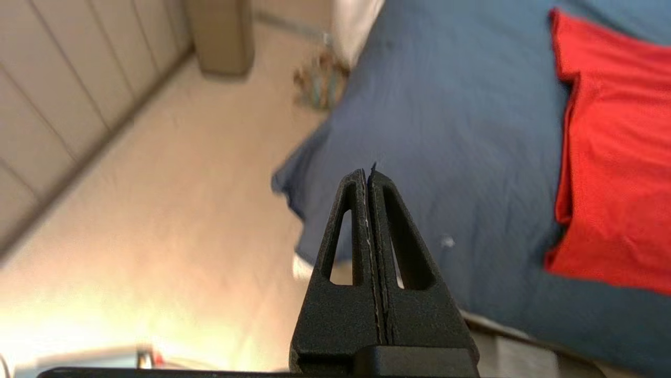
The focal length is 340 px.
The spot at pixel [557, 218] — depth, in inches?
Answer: 12.9 in
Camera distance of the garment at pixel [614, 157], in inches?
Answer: 13.5 in
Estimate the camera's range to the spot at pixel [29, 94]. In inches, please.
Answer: 27.1 in
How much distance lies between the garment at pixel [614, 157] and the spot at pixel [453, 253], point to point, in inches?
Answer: 7.4 in
